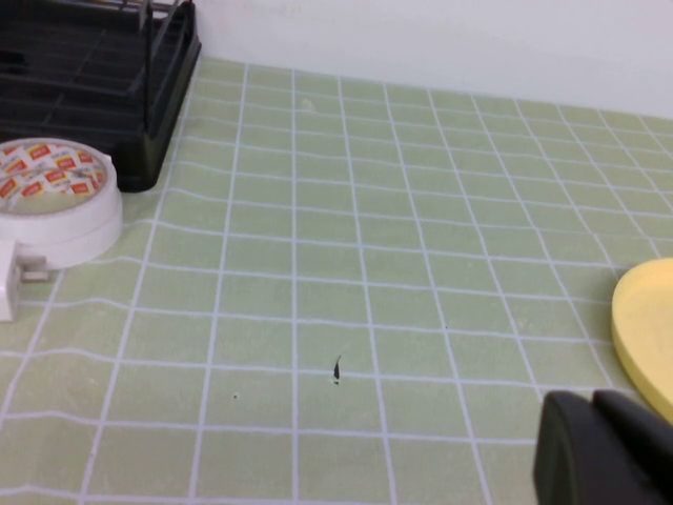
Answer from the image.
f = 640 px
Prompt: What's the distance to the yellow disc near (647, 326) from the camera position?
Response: 42.5 centimetres.

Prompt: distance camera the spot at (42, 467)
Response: 29.1 centimetres.

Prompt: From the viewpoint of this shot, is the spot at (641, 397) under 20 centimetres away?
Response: No.

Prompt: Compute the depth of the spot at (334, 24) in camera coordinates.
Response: 62.7 centimetres.

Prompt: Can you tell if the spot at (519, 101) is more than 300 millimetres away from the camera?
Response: Yes.

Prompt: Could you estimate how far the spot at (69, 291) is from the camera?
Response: 36.5 centimetres.

